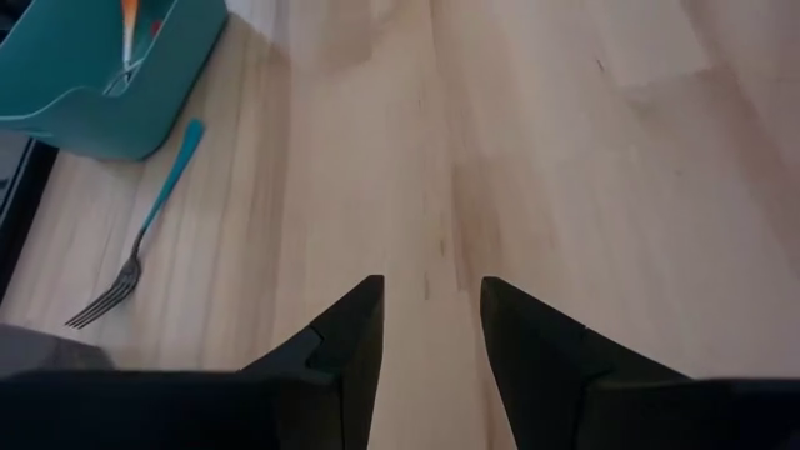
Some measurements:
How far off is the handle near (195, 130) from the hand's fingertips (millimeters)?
Roughly 293mm

